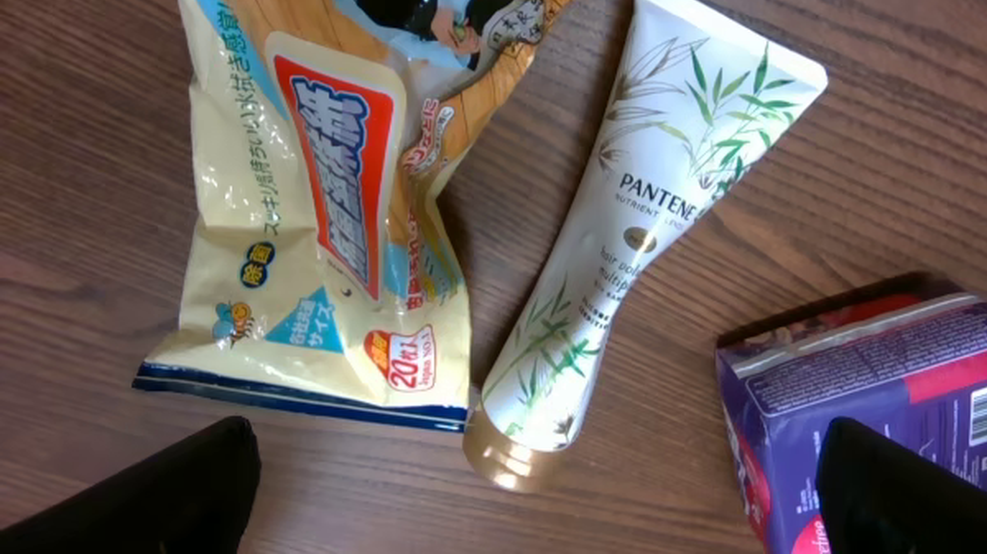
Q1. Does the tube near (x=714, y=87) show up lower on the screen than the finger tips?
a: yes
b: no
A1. b: no

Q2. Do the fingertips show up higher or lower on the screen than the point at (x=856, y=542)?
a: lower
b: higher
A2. b: higher

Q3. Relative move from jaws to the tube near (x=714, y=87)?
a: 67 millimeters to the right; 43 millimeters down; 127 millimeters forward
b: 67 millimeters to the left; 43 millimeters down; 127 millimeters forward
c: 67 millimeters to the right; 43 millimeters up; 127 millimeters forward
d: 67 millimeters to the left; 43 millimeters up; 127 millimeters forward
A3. c: 67 millimeters to the right; 43 millimeters up; 127 millimeters forward

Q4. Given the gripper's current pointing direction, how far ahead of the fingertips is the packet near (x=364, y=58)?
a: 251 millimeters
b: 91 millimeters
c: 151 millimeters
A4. b: 91 millimeters

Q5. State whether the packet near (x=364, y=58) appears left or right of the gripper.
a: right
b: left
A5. b: left

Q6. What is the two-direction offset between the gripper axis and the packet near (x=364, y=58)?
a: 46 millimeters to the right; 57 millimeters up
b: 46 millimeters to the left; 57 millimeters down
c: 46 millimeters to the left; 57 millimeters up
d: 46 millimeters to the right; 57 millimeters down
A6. c: 46 millimeters to the left; 57 millimeters up

